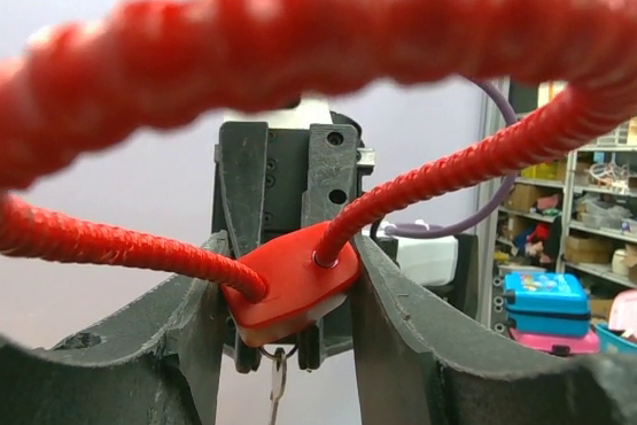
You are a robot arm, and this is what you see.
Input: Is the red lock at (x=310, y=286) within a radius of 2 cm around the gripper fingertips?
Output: no
